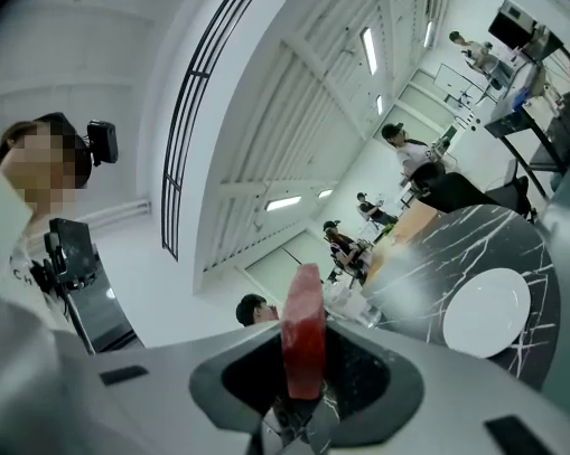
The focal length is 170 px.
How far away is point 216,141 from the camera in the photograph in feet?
4.912

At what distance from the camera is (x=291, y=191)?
402.8 centimetres

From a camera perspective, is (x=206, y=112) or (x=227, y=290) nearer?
(x=206, y=112)

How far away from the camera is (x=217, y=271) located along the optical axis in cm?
339.8

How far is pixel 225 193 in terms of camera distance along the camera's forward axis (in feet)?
7.730

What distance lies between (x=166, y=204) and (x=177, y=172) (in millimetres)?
751

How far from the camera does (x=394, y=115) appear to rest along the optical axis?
4415 mm

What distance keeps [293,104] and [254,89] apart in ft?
2.609

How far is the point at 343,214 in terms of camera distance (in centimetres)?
606.9

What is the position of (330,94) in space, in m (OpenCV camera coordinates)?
(0.756, -2.415, 2.556)

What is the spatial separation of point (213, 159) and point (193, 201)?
0.623 meters

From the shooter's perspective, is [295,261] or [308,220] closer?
[295,261]

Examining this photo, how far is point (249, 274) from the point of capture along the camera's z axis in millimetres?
3563

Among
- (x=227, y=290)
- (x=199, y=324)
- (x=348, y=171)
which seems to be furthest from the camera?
(x=348, y=171)

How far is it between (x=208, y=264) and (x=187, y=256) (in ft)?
2.819

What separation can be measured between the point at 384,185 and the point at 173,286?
657.3cm

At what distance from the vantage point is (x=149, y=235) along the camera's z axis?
130.86 inches

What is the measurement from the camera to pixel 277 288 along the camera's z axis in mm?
3839

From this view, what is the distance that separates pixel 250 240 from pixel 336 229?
7.928ft

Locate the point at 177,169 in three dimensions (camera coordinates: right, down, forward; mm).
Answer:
(-1600, -868, 2290)

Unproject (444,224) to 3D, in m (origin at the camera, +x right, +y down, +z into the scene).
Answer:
(0.525, -0.019, 0.423)

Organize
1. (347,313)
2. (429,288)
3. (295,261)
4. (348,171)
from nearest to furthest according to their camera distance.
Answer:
(429,288) → (347,313) → (295,261) → (348,171)

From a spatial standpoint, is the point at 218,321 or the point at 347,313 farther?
the point at 218,321
